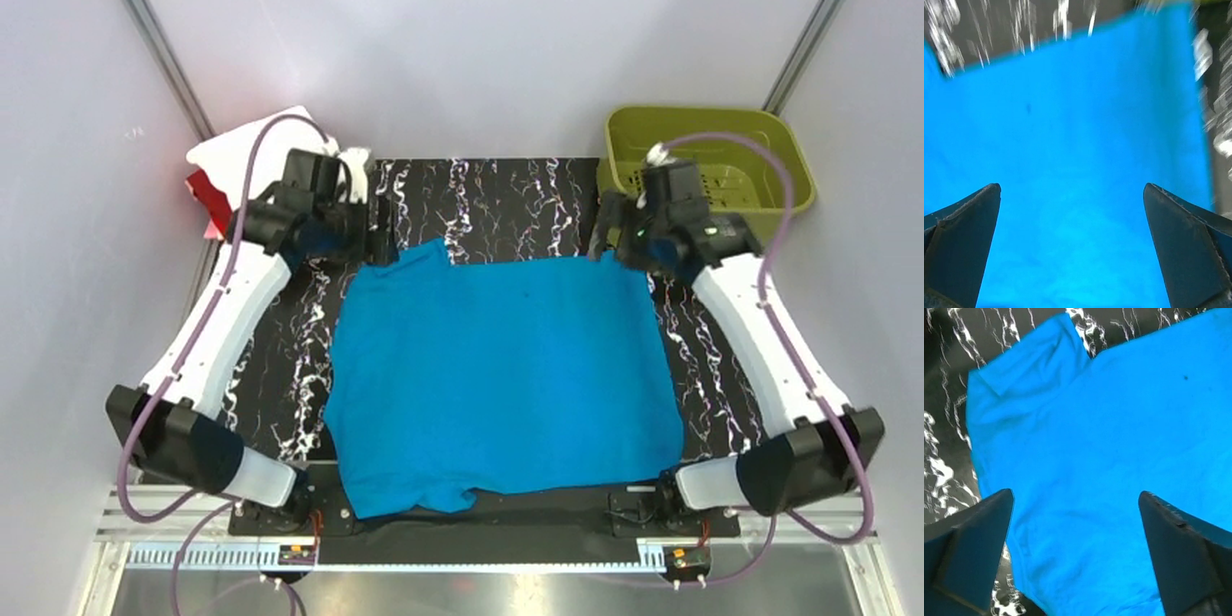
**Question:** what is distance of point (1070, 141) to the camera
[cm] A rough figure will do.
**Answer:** It's roughly 39 cm from the lens.

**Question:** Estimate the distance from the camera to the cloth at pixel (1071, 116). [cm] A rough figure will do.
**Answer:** Roughly 38 cm from the viewpoint.

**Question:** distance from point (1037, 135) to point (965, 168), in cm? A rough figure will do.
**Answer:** 15 cm or so.

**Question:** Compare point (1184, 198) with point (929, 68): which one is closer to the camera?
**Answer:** The nearer one is point (1184, 198).

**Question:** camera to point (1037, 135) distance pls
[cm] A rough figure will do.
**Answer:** Roughly 40 cm.

